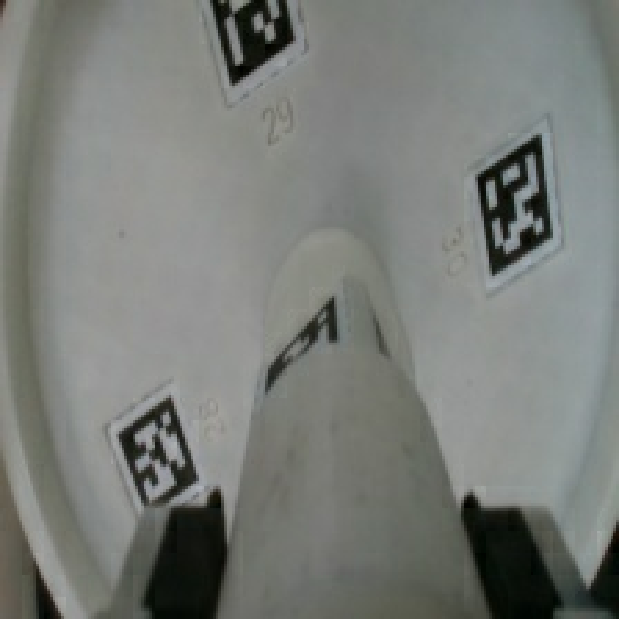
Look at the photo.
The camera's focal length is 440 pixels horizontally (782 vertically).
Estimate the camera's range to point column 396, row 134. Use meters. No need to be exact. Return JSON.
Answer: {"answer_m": 0.13}
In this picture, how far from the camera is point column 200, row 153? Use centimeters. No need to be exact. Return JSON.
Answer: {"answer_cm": 13}
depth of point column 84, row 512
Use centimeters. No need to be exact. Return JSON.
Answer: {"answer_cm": 15}
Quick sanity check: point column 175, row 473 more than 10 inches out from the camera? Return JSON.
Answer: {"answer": false}
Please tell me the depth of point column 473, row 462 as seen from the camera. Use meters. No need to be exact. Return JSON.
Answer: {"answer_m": 0.15}
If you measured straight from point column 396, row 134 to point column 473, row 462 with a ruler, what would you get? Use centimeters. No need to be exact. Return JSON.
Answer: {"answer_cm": 7}
